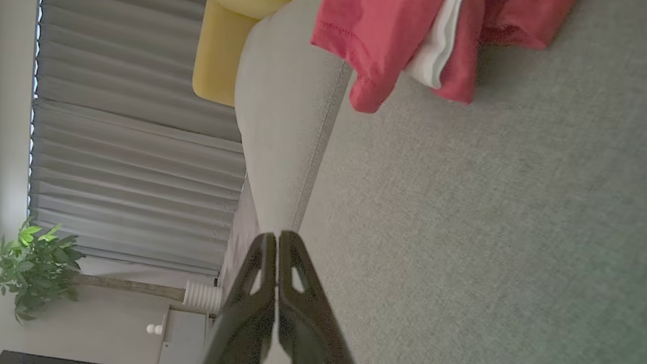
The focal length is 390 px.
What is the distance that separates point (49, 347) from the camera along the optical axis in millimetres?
2589

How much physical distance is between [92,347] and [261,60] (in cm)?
270.4

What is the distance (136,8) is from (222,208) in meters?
1.952

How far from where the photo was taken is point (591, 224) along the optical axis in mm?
135

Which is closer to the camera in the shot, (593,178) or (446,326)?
(593,178)

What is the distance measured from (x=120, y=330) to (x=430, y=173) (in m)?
3.552

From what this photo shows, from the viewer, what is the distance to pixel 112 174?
11.689 ft

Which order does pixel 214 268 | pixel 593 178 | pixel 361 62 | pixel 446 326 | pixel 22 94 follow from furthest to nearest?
pixel 214 268 > pixel 22 94 > pixel 361 62 > pixel 446 326 > pixel 593 178

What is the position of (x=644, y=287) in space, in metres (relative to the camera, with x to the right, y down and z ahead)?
(0.092, 0.030, 0.117)

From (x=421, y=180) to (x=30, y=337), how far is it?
3530mm

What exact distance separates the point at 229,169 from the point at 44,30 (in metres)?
1.980

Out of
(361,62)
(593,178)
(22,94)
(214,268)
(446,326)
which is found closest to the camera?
(593,178)

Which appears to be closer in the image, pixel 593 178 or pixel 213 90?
pixel 593 178

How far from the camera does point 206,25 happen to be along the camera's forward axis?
2.582 meters

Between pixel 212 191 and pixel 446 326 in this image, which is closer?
pixel 446 326

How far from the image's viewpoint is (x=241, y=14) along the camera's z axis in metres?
2.534

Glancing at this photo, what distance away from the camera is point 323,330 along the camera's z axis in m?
0.069

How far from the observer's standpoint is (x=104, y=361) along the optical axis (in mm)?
2664

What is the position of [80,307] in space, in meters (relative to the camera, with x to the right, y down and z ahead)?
(-2.135, 1.100, 3.075)

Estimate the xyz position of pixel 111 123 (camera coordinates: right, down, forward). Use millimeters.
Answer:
(-1969, -556, 3415)

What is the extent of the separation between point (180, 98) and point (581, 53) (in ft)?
12.100

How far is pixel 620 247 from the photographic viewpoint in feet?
0.413

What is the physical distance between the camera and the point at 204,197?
150.83 inches
